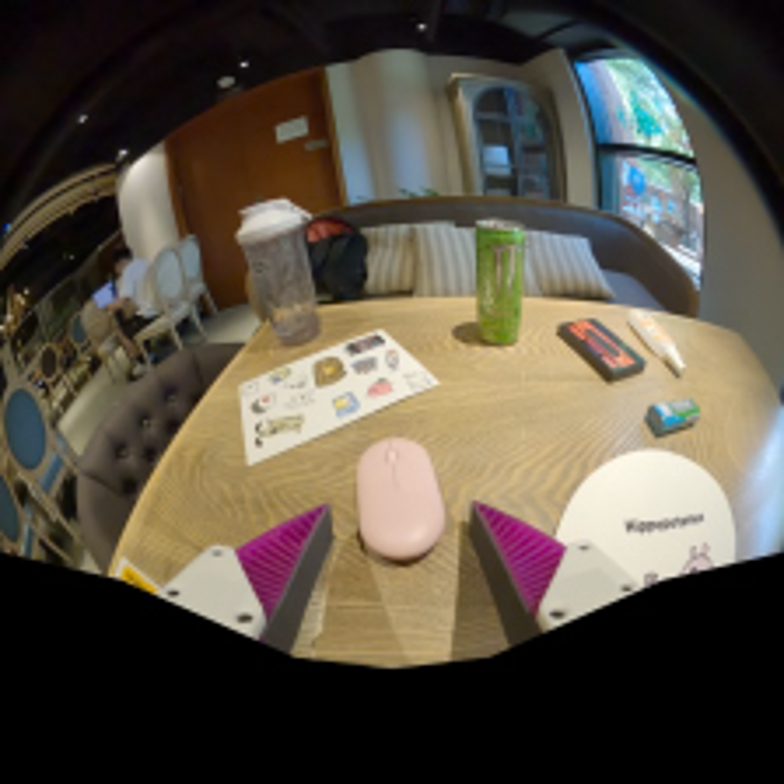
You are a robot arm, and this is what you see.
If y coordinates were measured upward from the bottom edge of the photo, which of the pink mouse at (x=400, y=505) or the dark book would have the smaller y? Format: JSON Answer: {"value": "the pink mouse"}
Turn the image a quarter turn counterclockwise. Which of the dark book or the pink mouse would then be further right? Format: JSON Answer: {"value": "the pink mouse"}
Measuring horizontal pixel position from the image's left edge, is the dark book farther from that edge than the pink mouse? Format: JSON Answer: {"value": "yes"}
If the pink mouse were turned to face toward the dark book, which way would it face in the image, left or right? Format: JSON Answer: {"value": "right"}
